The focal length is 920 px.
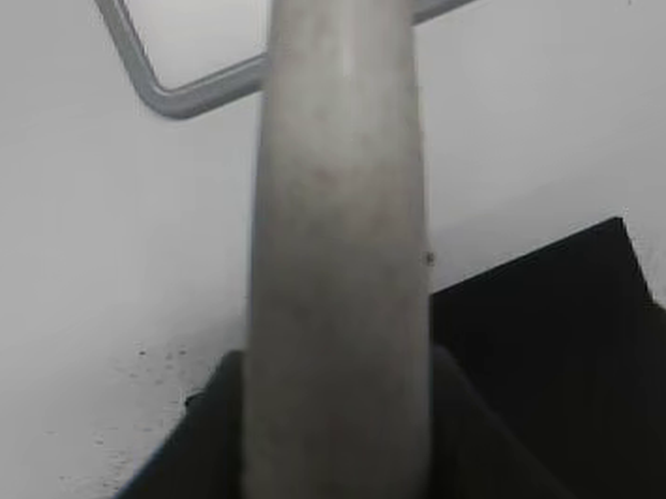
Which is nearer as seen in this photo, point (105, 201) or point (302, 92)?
point (302, 92)

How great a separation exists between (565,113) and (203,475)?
0.24m

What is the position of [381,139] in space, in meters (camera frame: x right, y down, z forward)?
(0.005, -0.011, 0.090)

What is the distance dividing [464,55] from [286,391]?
224mm

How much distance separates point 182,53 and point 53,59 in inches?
1.68

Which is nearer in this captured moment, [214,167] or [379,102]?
[379,102]

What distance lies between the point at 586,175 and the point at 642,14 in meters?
0.05

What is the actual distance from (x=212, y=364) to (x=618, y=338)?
133 millimetres

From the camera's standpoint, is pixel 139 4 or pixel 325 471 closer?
pixel 325 471

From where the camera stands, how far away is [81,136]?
302 millimetres

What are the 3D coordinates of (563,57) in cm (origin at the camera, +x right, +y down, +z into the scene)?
(7.5, -6.2, 29.6)

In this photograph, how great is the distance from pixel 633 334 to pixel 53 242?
0.19 meters

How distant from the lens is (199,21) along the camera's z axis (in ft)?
0.96

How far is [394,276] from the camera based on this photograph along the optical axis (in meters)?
0.09

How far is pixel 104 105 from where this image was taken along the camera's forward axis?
11.83 inches

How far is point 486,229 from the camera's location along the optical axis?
30.5cm

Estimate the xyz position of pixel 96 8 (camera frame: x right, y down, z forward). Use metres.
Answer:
(-0.075, -0.077, 0.295)

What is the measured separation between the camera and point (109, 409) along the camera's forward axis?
12.50 inches

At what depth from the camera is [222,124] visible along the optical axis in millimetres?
301

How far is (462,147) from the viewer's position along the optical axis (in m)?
0.30

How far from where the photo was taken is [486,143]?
0.30 meters
